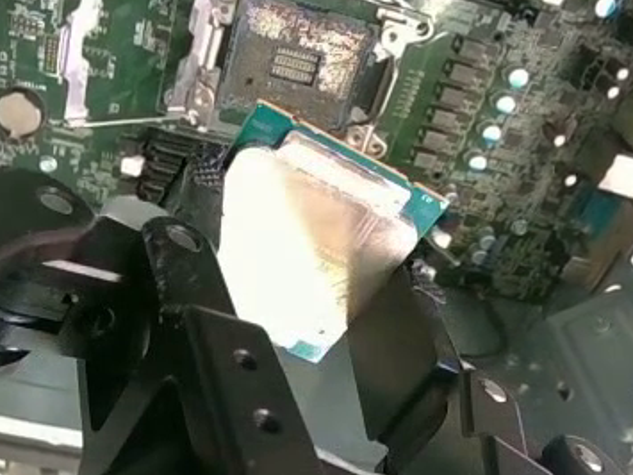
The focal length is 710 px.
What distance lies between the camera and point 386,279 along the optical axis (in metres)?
0.15

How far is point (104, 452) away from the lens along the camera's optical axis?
9.5 centimetres

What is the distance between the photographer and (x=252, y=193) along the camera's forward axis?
13.9 centimetres

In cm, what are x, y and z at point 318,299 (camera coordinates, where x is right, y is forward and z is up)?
(0.0, 15.4, -1.3)

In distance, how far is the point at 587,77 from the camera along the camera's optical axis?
31.3 cm

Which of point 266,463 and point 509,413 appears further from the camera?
point 509,413

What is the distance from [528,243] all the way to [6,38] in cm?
26.1

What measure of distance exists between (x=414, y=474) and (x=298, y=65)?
0.23 metres

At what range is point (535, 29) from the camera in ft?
1.01

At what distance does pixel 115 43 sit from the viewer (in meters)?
0.30

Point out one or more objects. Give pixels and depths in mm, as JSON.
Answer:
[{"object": "cpu", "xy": [311, 241], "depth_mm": 146}]

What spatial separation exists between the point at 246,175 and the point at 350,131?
7.40 inches

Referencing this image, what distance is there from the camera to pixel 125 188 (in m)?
0.32

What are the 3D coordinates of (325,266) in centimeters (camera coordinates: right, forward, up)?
(0.2, 15.0, -0.6)

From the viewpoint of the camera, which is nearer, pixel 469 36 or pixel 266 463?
pixel 266 463

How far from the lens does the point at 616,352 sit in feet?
0.96

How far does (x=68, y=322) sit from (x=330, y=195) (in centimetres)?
5.9

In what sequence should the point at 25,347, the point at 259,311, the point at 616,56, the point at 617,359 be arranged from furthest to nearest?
1. the point at 616,56
2. the point at 617,359
3. the point at 259,311
4. the point at 25,347
